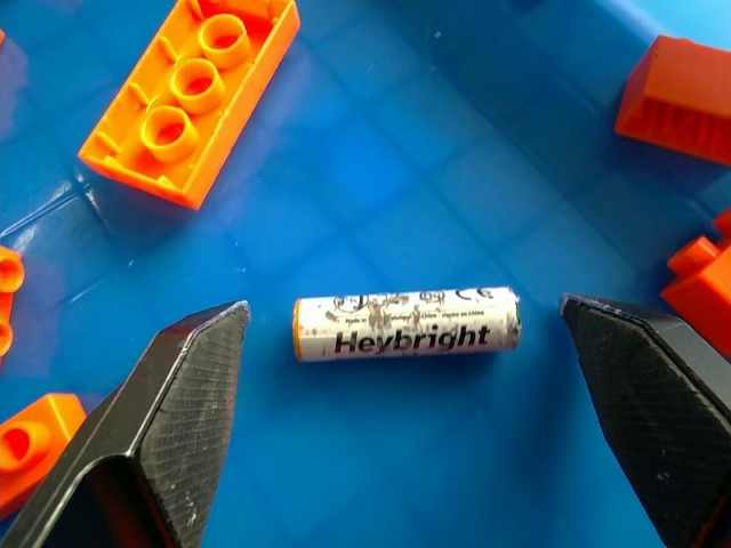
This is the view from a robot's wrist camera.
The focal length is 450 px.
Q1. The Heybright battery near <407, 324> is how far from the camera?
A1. 3.5 inches

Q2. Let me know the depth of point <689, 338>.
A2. 2.7 inches

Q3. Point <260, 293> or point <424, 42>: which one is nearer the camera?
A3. point <260, 293>

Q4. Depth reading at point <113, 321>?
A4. 4.2 inches

